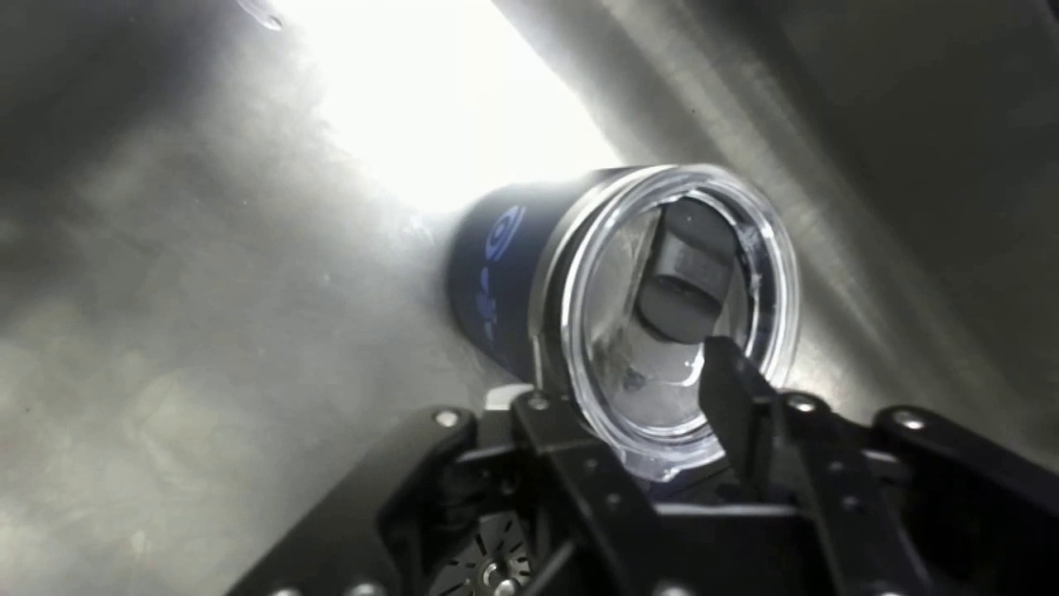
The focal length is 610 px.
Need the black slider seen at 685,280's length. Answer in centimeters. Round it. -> 4
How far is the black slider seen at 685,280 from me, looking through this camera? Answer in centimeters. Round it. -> 17
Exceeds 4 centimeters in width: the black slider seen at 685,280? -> Nope
